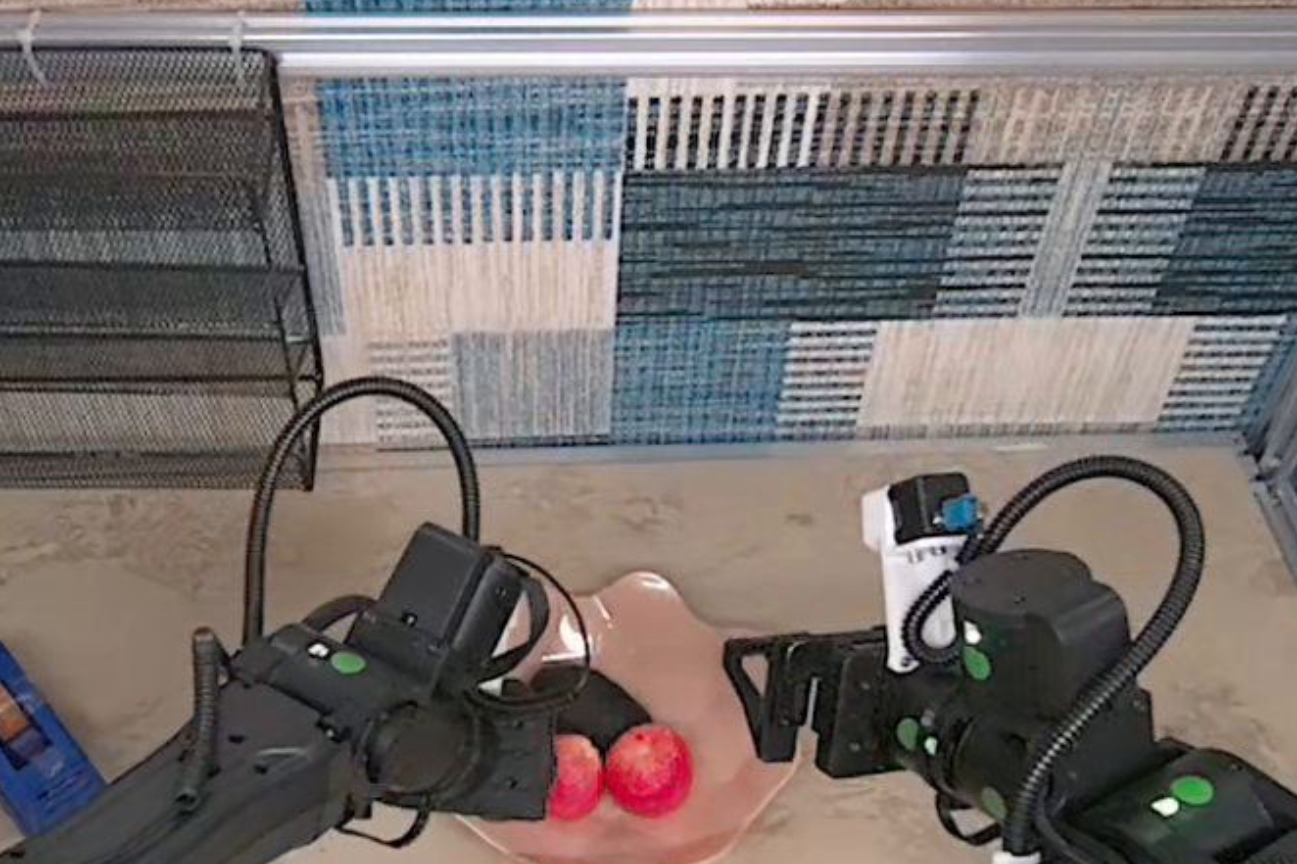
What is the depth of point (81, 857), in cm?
52.1
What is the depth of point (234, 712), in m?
0.608
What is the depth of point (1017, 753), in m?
0.642
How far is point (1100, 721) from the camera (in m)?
0.590
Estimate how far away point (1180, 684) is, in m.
1.086
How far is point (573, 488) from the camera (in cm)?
121.7
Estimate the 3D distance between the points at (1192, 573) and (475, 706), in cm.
34.5
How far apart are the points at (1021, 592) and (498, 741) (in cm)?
29.8
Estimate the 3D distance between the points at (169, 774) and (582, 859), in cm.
45.3
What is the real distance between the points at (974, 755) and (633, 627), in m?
0.419
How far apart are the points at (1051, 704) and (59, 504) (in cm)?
85.8
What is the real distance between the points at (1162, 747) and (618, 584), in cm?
49.1
